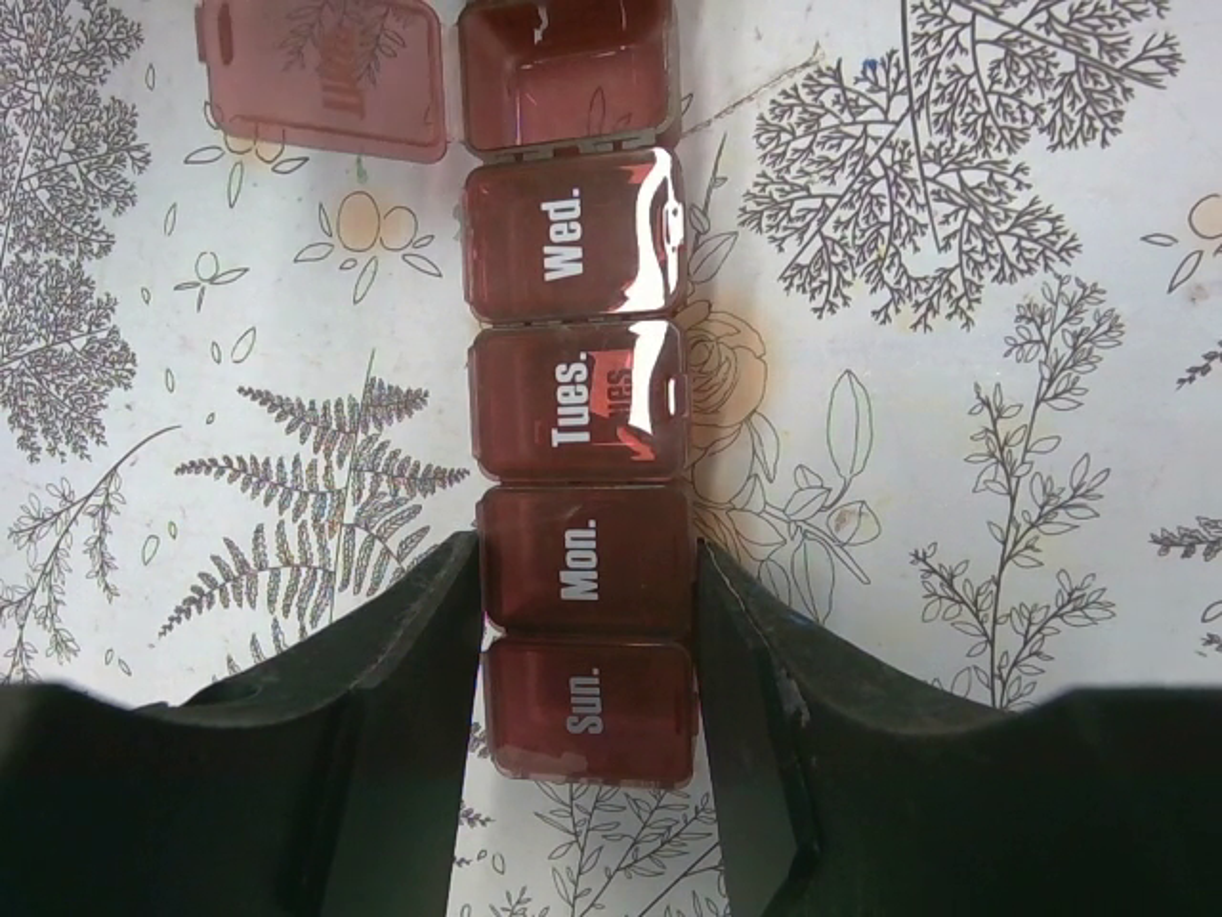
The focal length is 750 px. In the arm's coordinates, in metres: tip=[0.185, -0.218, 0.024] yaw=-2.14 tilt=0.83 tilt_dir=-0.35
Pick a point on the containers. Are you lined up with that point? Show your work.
Containers: at (573, 413)
Spot straight below the gripper: (589, 555)
Gap right in the image ≈ 0.002 m
Gap up in the image ≈ 0.029 m
Image right, in the arm's axes = (cos(yaw), sin(yaw)) = (cos(-2.14), sin(-2.14)) = (-0.539, -0.842)
Image up, in the arm's axes = (-sin(yaw), cos(yaw)) = (0.842, -0.539)
Move = gap right × image right + gap up × image up = 0.002 × (-0.539, -0.842) + 0.029 × (0.842, -0.539) = (0.023, -0.017) m
Target = tip + move = (0.185, -0.218) + (0.023, -0.017) = (0.208, -0.235) m
Distance to move = √(0.023² + (-0.017)²) = 0.029 m
Lined up (within 0.02 m)? 0.029 ≥ 0.02, so no
